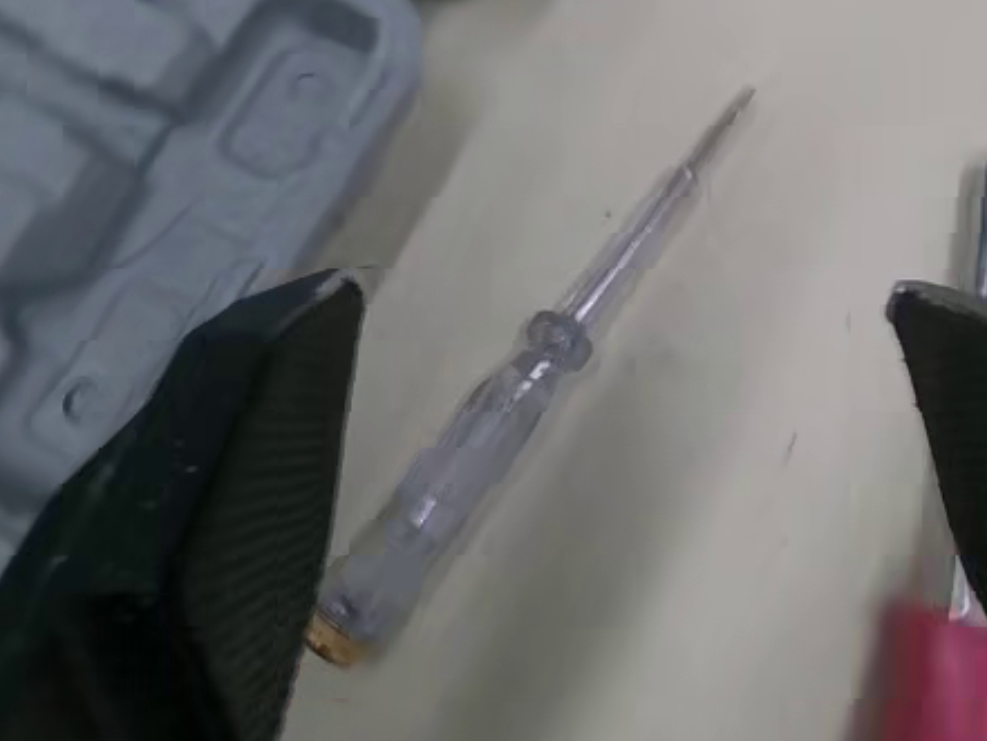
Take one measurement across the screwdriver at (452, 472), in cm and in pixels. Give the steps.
Actual size ~ 10.9 cm
Opposite edges: (323, 657), (651, 190)
Size in the image = sqrt((651 - 323)**2 + (657 - 190)**2) = 571 px
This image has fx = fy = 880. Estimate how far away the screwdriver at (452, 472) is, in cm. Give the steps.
Depth = focal length * actual size / size in the image = 880 * 10.9 / 571 = 16.8 cm
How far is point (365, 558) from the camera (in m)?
0.164
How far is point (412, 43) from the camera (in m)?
0.165
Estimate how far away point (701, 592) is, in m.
0.167
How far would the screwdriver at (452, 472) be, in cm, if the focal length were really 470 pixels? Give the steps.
Depth = focal length * actual size / size in the image = 470 * 10.9 / 571 = 9.0 cm
